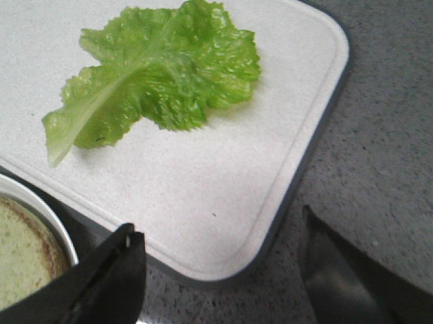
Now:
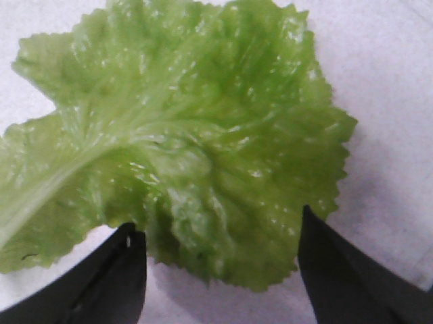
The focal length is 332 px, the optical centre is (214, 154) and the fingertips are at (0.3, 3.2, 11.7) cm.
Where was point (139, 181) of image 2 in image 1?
[154, 91]
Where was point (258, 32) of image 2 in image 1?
[201, 13]
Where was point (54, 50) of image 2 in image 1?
[97, 36]
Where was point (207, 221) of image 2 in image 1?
[194, 82]
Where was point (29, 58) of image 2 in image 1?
[86, 38]
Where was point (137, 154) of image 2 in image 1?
[152, 68]
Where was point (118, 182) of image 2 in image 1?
[143, 92]
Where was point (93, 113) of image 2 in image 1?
[125, 58]
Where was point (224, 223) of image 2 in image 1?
[204, 84]
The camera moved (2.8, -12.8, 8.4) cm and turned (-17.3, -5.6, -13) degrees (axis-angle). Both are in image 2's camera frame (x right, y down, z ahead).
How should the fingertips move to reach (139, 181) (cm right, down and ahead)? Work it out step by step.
Match in image 1: (154, 91)
Lens distortion: small
Without the rotation = (154, 91) rotated by (17.3, 5.6, 13) degrees = (211, -31)
Parallax in y = -31 - 181 = -212 px
Pixels from centre = -31 - 154 = -185 px
Depth = (focal length * move down - pixels from centre * move ahead) / parallax = (332 * (-12.8) - (-185) * 8.4) / (-212) = (-4249.6 - (-1554)) / (-212) = -2695.6 / (-212) = 12.7 cm
Right of the camera = (x - centre x) * depth / focal length = (139 - 214) * 12.7 / 332 = -2.9 cm
Down from the camera = (y - centre y) * depth / focal length = (181 - 154) * 12.7 / 332 = 1.0 cm
Offset = (right, down, depth) - fingertips = (-2.9, 1.0, 12.7) - (0.3, 3.2, 11.7) = (-3.2, -2.2, 1.0) cm
Would closing now pinch that exact spot? no
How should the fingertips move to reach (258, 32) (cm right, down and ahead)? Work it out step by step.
Match in image 1: (201, 13)
Lens distortion: small
Without the rotation = (201, 13) rotated by (17.3, 5.6, 13) degrees = (286, -123)
Parallax in y = -123 - 32 = -155 px
Pixels from centre = -123 - 154 = -277 px
Depth = (focal length * move down - pixels from centre * move ahead) / parallax = (332 * (-12.8) - (-277) * 8.4) / (-155) = (-4249.6 - (-2326.8)) / (-155) = -1922.8 / (-155) = 12.4 cm
Right of the camera = (x - centre x) * depth / focal length = (258 - 214) * 12.4 / 332 = 1.6 cm
Down from the camera = (y - centre y) * depth / focal length = (32 - 154) * 12.4 / 332 = -4.6 cm
Offset = (right, down, depth) - fingertips = (1.6, -4.6, 12.4) - (0.3, 3.2, 11.7) = (1.3, -7.8, 0.7) cm
Would closing now pinch that exact spot? no
